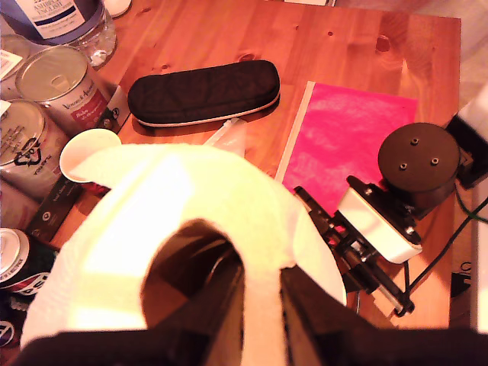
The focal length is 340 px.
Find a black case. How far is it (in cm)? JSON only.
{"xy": [209, 94], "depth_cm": 52.3}
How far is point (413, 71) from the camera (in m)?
0.557
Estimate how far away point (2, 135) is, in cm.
42.8
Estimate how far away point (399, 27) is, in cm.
60.5
